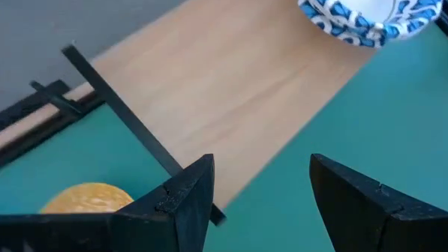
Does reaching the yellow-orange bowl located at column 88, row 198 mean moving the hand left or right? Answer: left
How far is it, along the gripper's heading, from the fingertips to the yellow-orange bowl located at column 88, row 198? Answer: 6.5 inches
